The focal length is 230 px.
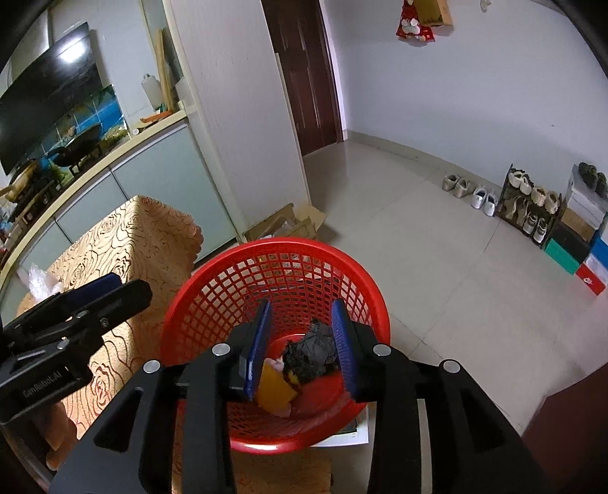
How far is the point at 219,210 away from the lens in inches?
43.39

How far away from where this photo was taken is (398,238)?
1.09 metres

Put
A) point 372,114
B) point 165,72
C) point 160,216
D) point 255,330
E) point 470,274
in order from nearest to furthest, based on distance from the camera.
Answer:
1. point 255,330
2. point 160,216
3. point 165,72
4. point 470,274
5. point 372,114

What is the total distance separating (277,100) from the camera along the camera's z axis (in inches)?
27.48

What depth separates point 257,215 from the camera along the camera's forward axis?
3.054ft

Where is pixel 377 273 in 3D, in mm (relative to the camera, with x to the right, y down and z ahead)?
(327, 101, 976)

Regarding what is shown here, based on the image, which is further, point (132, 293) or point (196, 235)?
point (196, 235)

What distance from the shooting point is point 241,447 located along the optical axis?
112 mm

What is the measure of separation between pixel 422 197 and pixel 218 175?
1140mm

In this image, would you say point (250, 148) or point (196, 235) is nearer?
point (196, 235)

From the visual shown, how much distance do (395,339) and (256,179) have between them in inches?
30.77

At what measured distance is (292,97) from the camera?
1.56 meters

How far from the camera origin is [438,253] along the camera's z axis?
970 mm

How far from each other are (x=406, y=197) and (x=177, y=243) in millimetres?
1245

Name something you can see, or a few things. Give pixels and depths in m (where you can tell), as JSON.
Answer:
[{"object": "red mesh basket", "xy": [274, 243]}, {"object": "clear plastic bag", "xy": [38, 281]}, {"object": "gold rose-patterned cloth", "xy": [141, 236], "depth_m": 0.349}]

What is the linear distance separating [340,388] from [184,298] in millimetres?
229

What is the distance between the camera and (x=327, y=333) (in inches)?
10.62

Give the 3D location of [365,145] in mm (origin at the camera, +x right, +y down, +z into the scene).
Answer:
(568, -931, 1894)
